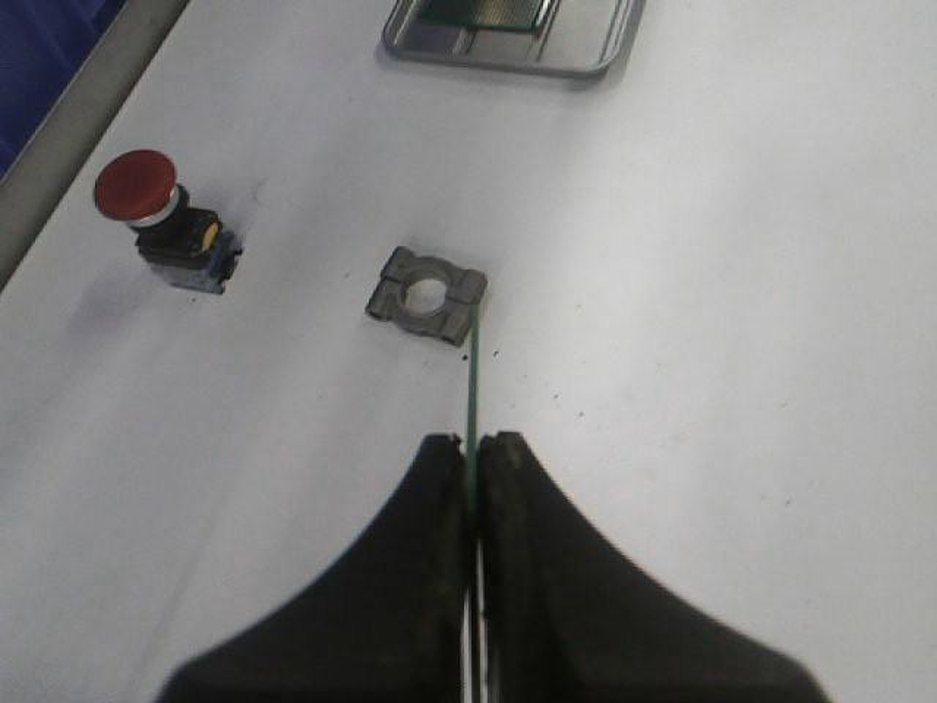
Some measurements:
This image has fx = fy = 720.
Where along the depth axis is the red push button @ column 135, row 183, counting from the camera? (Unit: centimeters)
Maybe 32.7 cm.
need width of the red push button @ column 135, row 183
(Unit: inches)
It measures about 1.4 in.
